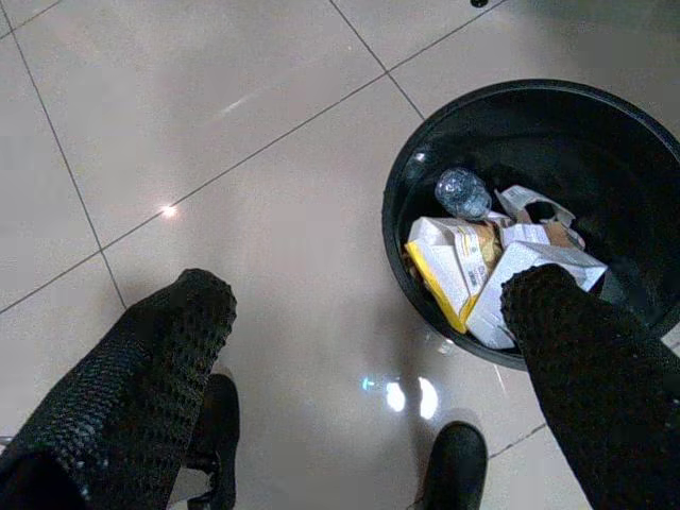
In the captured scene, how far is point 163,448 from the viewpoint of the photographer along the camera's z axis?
6.9 cm

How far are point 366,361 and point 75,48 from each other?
0.812 meters

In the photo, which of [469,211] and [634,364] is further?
[469,211]

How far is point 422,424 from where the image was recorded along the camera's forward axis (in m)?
0.570

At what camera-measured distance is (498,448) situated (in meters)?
0.548

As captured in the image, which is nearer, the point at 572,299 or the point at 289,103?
the point at 572,299

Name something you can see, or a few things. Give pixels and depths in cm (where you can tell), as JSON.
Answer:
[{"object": "black rubbish bin", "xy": [425, 160], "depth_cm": 42.2}, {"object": "crushed clear plastic bottle", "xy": [462, 192]}]

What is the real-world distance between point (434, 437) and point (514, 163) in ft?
1.181

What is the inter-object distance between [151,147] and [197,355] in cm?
75.0

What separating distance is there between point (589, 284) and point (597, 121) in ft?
0.544

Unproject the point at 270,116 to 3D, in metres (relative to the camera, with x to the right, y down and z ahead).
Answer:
(-0.113, -0.224, 0.718)

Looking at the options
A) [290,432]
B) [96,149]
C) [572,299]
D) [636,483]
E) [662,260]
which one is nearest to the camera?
[636,483]

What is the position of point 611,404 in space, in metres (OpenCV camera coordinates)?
(0.043, 0.024, 0.068)

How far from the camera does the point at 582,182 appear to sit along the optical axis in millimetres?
456

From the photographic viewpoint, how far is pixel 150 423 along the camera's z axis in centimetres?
6.6

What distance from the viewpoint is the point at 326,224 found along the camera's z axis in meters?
0.650

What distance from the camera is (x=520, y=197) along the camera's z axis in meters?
0.478

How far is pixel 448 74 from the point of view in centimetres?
67.8
